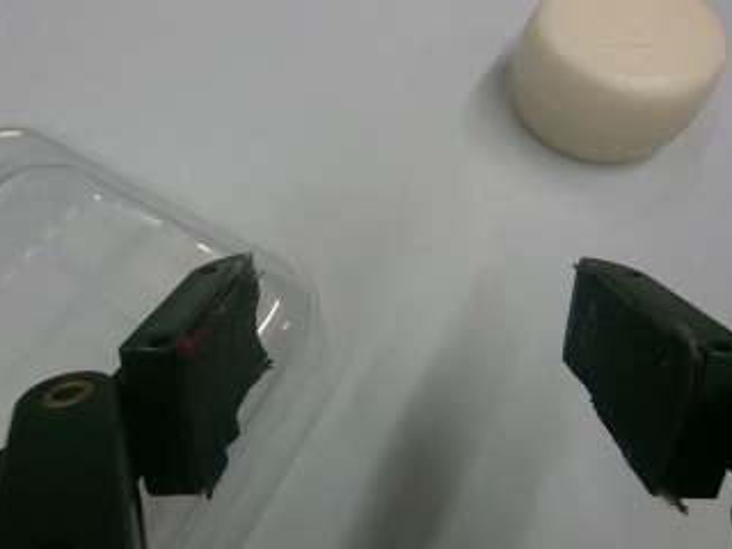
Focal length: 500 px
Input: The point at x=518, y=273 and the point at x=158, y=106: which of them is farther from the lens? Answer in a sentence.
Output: Comparing how far the point at x=518, y=273 and the point at x=158, y=106 are from the camera, the farther is the point at x=158, y=106.
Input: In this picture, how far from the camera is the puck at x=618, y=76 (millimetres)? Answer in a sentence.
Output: The puck at x=618, y=76 sits 149 mm from the camera.
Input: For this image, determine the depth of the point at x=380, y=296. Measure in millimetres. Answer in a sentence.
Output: The estimated depth of the point at x=380, y=296 from the camera is 157 mm.
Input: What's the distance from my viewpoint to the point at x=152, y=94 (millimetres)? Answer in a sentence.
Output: The point at x=152, y=94 appears at a camera distance of 193 mm.
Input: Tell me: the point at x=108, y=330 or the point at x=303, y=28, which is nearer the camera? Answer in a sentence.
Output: In the comparison between the point at x=108, y=330 and the point at x=303, y=28, the closer to the camera is the point at x=108, y=330.
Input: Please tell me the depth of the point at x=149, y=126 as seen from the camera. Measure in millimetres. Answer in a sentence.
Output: The point at x=149, y=126 is at a depth of 186 mm.
